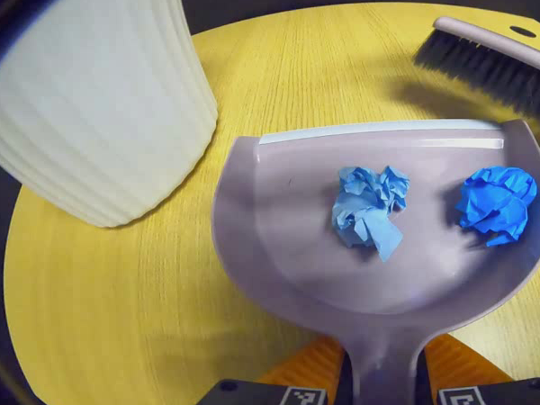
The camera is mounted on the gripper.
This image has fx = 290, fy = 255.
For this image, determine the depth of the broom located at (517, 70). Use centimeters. Roughly 10.5 cm from the viewpoint.
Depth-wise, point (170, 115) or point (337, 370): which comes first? I'd say point (337, 370).
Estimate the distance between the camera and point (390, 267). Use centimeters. That's 13.1 cm.
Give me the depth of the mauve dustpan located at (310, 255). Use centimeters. I'd say 15.0 cm.
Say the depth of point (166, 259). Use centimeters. Looks like 18.3 cm.
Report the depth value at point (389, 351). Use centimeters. 9.1 cm.
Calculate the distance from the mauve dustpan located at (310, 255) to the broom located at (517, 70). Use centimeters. My estimate is 17.5 cm.
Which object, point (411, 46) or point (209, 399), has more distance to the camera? It's point (411, 46).
